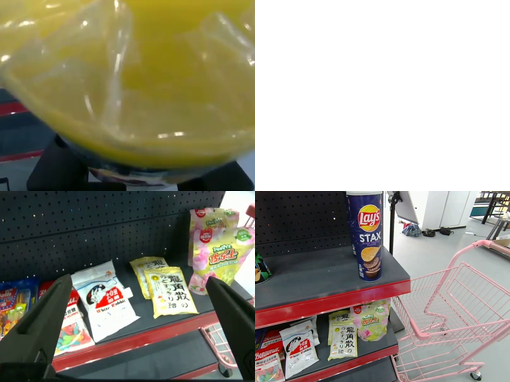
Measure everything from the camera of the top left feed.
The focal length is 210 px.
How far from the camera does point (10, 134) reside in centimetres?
92.4

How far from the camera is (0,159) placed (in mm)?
919

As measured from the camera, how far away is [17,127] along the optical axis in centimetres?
94.0

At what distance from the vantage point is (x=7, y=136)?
92.1cm

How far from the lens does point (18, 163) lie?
0.981 meters
